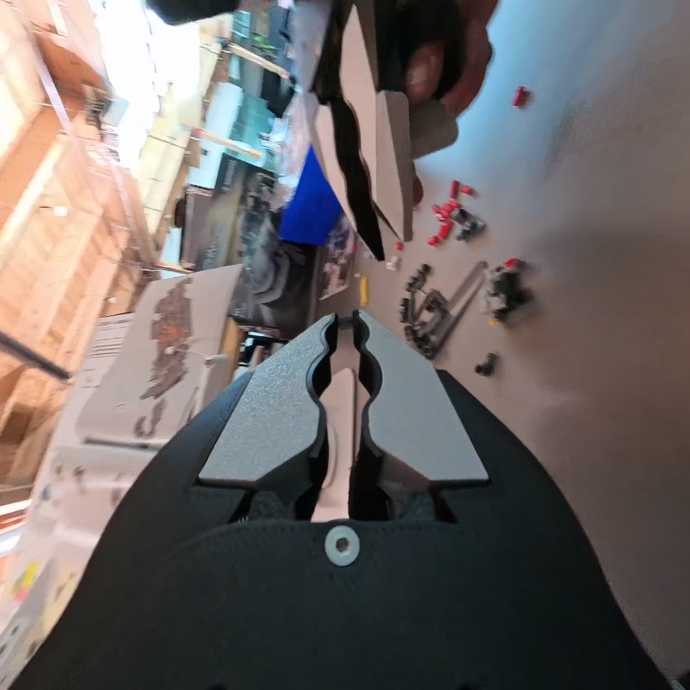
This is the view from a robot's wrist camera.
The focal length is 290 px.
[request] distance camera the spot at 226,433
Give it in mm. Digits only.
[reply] 74
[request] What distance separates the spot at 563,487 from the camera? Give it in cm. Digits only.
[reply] 14
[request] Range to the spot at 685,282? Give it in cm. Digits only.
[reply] 11
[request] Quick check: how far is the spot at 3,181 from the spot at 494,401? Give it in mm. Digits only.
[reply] 4920
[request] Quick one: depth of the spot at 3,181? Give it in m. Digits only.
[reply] 3.00
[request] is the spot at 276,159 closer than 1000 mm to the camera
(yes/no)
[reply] yes
